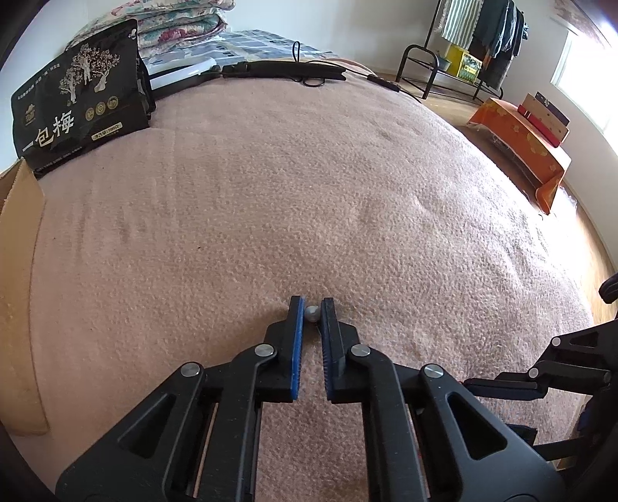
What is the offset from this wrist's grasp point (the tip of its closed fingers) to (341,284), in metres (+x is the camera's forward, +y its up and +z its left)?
(0.004, 0.011, -0.018)

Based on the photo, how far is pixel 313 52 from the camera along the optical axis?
0.545 meters

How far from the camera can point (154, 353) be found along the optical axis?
9.7 cm

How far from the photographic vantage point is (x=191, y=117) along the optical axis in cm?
22.8

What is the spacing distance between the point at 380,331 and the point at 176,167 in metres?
0.198

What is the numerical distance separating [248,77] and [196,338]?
15.34 inches

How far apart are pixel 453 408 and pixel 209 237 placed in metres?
0.151

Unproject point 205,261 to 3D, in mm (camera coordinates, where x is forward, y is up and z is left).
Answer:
(131, -10, 62)

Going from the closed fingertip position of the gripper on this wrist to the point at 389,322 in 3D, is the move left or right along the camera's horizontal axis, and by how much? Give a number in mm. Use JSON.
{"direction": "right", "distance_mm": 45}

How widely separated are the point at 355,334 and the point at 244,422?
5.7cm

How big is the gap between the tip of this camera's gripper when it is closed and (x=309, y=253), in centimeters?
3.2

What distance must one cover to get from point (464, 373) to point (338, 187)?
16.2 centimetres

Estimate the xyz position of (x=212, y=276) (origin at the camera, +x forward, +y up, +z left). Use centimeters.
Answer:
(12.7, -1.9, 5.6)

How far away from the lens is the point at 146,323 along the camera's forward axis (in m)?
0.104

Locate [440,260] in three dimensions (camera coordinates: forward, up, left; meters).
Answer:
(0.154, -0.012, -0.095)

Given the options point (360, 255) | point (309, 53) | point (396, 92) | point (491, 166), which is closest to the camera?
point (360, 255)

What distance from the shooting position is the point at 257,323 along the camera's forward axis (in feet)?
0.383

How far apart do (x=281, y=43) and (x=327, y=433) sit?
39.45 inches

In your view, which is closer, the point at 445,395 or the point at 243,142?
the point at 445,395

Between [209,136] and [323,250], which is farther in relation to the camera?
[209,136]

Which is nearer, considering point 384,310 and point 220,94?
point 384,310

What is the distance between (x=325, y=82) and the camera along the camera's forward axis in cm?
33.2

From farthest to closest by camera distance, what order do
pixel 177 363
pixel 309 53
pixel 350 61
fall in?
pixel 309 53 > pixel 350 61 > pixel 177 363

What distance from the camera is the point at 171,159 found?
180mm

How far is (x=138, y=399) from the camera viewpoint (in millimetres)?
80

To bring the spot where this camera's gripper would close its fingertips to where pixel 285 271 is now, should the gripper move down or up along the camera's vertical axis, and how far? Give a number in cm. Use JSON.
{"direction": "up", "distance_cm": 1.9}

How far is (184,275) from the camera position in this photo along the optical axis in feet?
0.408
